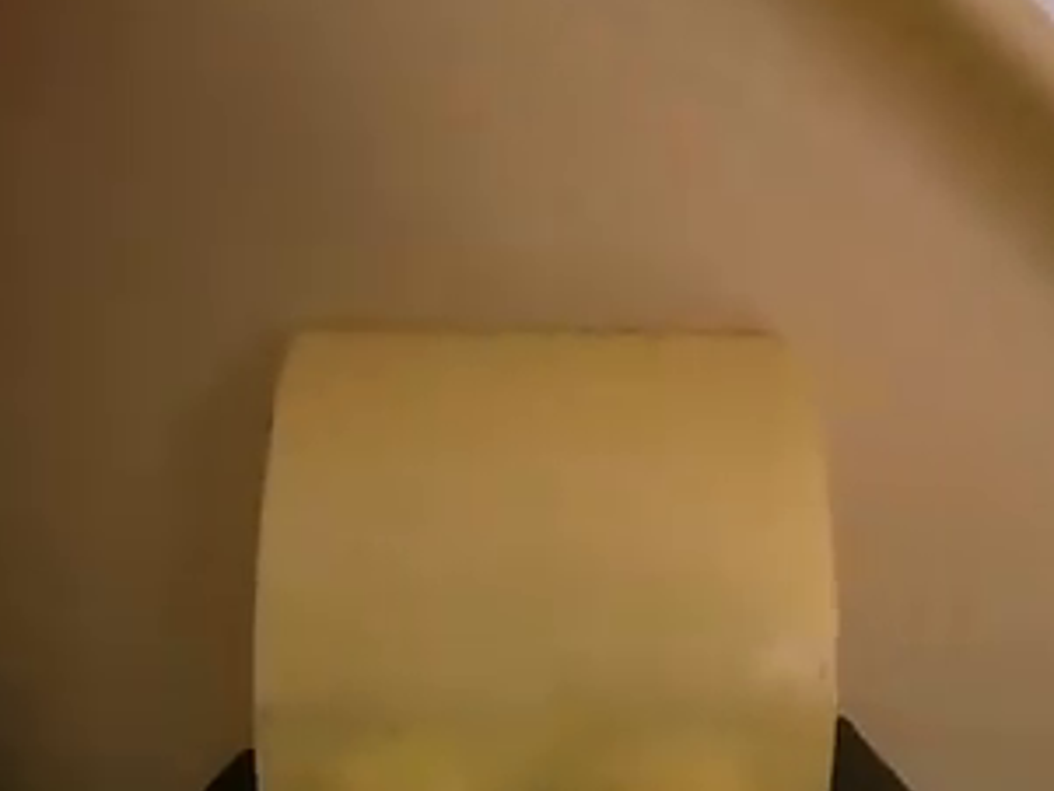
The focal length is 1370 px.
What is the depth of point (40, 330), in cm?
8.9
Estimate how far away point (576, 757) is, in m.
0.076
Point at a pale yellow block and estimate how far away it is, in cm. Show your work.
Pixel: (548, 617)
Endpoints: (257, 738), (831, 738)
Size in pixels = 831 - 257 = 574 px
Actual size ≈ 3.2 cm
Depth = focal length * actual size / size in pixels = 1370 * 3.2 / 574 = 7.6 cm
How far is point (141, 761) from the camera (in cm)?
9.9
